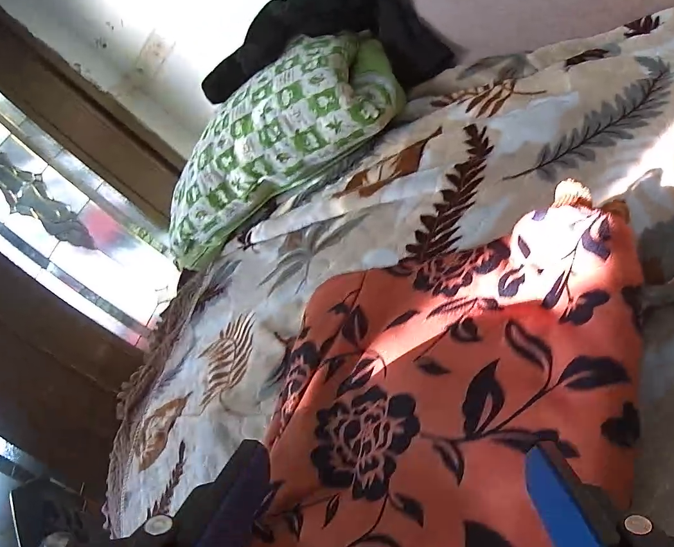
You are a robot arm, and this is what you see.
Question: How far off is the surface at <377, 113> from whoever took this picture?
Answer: ~494 mm.

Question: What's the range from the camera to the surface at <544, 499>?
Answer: ~78 mm.

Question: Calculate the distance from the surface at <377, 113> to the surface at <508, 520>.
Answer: ~485 mm.

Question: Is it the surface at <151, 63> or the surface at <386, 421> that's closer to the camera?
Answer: The surface at <386, 421>.

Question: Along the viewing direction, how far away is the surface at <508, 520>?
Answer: ~118 mm.

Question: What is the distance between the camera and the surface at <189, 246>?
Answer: ~704 mm.

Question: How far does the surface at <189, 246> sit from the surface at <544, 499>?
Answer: ~714 mm.

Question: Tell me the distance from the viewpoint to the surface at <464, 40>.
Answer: ~474 mm.

